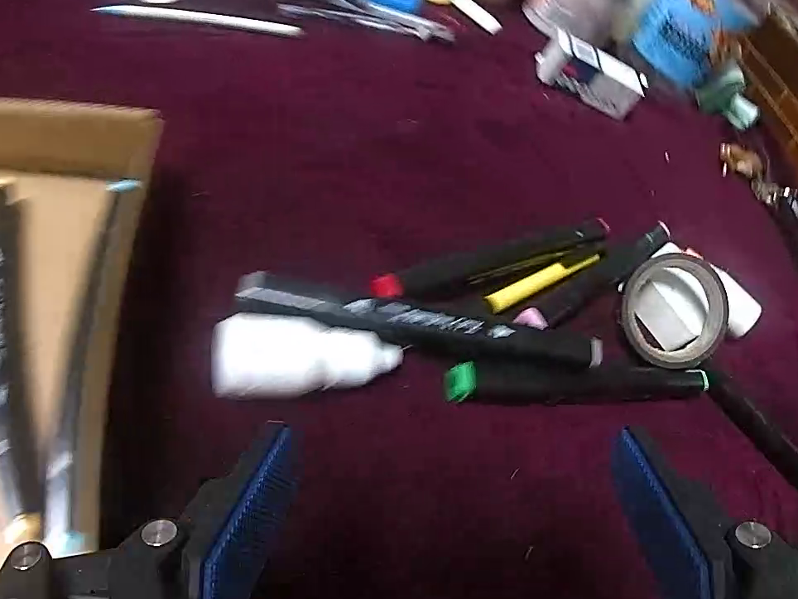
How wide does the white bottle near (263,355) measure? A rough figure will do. 26 mm
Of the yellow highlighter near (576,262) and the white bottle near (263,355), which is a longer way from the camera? the yellow highlighter
